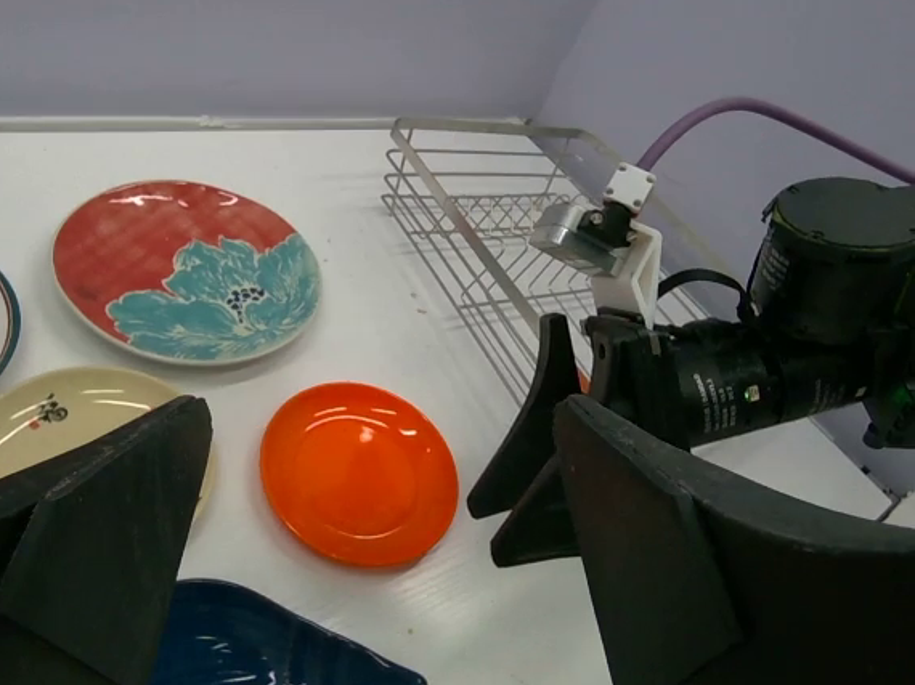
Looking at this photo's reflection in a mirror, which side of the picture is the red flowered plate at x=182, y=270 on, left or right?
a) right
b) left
a)
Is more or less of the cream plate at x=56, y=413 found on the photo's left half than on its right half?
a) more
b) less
a)
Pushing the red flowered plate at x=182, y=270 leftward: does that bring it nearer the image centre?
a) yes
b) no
b)
